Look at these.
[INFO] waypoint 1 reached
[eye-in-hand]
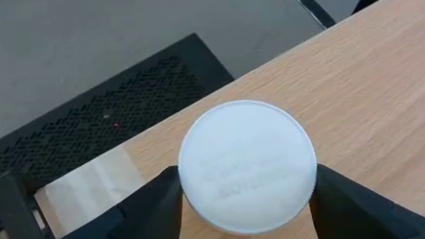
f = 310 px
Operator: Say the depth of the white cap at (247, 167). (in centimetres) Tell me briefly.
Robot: The depth is 9.8 centimeters.
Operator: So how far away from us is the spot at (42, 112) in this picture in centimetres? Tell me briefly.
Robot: The depth is 123.1 centimeters.
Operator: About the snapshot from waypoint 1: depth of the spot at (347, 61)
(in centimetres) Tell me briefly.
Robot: Close to 19.5 centimeters.
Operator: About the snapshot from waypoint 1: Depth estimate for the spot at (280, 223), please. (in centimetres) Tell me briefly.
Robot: 9.3 centimeters from the camera.
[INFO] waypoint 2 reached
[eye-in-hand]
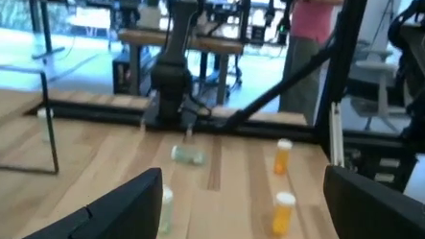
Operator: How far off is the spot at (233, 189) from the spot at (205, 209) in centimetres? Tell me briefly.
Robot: It's about 7.6 centimeters.
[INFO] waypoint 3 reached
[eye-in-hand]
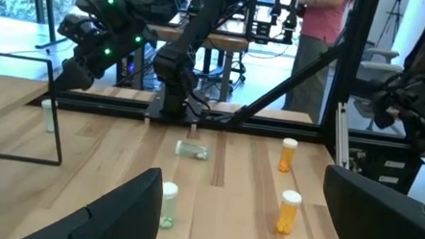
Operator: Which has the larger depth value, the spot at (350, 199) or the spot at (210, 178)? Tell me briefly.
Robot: The spot at (210, 178), it's more distant.
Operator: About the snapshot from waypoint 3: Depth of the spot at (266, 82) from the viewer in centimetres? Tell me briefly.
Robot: Close to 363.3 centimeters.
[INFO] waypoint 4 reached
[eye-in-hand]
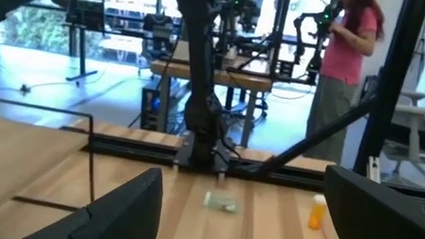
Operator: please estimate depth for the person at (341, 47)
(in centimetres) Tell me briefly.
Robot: Around 190.6 centimeters.
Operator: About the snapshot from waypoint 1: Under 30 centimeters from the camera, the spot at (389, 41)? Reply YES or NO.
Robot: YES
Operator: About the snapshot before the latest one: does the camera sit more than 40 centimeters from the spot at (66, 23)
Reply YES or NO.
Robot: YES
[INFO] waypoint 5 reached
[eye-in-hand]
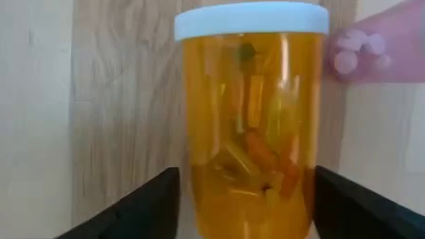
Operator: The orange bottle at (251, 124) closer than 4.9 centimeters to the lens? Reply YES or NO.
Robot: NO
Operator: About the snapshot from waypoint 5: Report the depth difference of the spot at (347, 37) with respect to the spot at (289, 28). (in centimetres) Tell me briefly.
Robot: 3.1 centimeters, approximately.
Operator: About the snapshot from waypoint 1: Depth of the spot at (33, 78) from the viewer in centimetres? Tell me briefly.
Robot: Roughly 128.6 centimeters from the viewpoint.
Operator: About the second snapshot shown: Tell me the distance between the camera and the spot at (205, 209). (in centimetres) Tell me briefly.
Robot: Maybe 48.7 centimeters.
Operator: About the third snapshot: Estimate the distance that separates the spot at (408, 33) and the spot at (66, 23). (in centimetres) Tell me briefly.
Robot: About 438.0 centimeters, straight-line.
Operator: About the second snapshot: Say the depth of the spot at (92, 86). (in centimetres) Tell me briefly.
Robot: It's roughly 330.1 centimeters from the lens.
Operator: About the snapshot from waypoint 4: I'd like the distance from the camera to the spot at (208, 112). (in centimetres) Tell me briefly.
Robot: 67.5 centimeters, roughly.
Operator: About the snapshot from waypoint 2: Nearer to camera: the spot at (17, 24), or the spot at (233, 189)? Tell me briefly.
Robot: The spot at (233, 189) is closer to the camera.
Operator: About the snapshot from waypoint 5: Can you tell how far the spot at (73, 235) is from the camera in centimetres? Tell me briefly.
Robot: Estimated at 6.1 centimeters.
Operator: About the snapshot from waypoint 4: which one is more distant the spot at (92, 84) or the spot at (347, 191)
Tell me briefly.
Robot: It would be the spot at (92, 84).
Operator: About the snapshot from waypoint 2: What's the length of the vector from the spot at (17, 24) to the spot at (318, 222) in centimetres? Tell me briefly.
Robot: I get 482.9 centimeters.
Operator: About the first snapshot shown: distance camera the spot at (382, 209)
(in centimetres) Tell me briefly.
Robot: 7.1 centimeters from the camera.
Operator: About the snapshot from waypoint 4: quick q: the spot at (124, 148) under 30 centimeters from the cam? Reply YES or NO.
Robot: NO
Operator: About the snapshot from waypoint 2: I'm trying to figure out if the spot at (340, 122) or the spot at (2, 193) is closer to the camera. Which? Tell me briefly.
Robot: The spot at (2, 193), it seems.
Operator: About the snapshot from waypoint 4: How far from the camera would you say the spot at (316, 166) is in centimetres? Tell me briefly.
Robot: About 83.8 centimeters.
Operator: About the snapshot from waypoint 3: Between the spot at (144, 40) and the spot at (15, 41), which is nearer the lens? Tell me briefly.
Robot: Closer: the spot at (144, 40)
